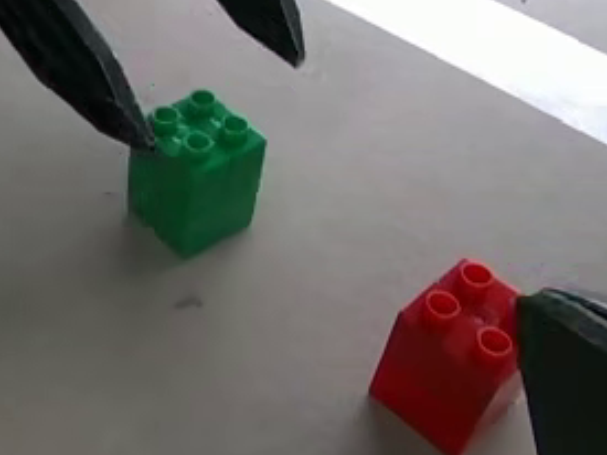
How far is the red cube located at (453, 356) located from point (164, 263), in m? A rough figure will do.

0.09 m.

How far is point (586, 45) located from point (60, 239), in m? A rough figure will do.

0.24 m.

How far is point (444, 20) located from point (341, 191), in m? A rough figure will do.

0.12 m.

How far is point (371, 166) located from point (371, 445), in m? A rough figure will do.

0.11 m.

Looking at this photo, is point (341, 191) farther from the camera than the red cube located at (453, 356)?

Yep.

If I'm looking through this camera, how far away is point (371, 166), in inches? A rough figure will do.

12 in.

